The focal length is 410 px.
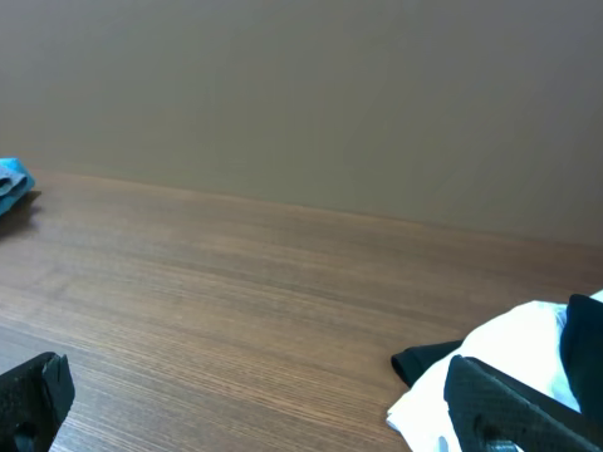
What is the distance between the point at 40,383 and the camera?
7.8 centimetres

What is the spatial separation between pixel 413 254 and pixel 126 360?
1.172ft

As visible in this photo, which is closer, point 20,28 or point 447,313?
point 447,313

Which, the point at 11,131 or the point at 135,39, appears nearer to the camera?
the point at 135,39

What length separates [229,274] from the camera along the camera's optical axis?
46.0cm

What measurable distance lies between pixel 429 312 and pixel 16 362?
38.2 cm

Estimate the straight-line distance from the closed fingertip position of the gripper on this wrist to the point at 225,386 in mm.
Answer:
247

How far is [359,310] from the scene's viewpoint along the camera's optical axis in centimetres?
41.7

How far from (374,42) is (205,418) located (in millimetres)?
467

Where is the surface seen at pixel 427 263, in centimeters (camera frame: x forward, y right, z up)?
(51.1, 15.1, -4.5)

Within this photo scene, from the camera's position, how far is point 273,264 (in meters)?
0.485

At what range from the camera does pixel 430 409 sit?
300 mm

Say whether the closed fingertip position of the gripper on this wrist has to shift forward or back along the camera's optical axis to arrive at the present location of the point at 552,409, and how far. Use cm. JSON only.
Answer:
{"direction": "back", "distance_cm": 2.3}

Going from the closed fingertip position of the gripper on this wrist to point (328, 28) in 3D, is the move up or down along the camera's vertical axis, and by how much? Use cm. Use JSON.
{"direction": "up", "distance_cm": 28.9}

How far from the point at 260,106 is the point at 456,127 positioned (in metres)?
0.267

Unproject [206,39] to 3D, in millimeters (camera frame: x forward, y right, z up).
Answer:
(568, -136, 266)

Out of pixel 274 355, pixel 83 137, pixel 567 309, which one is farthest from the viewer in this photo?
pixel 83 137

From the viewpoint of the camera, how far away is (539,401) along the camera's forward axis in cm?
7.4

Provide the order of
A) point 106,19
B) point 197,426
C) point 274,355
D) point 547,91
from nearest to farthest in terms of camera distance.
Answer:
1. point 197,426
2. point 274,355
3. point 547,91
4. point 106,19

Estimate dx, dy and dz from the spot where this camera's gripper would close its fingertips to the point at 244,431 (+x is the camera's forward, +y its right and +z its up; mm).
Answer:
(190, -30, -110)

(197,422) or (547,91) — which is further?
(547,91)

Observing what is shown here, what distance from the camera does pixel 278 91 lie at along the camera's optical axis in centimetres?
57.8

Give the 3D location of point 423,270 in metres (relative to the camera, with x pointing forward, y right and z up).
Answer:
(0.495, 0.142, -0.052)

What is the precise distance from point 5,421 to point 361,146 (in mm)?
556

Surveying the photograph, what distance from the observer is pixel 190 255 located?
49.1 centimetres

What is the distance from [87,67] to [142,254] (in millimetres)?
365

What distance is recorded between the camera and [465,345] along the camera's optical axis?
1.215ft
